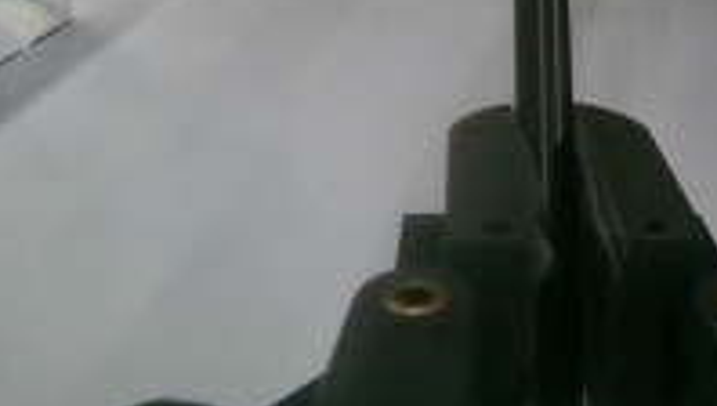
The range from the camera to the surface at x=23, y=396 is 19.1 centimetres.
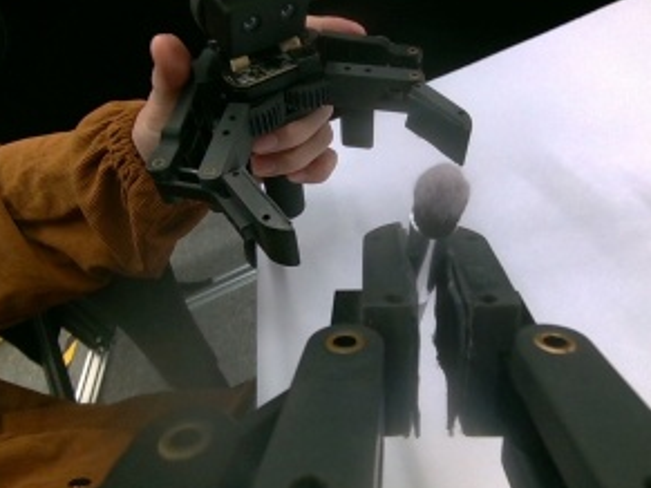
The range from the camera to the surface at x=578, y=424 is 5.1 centimetres.
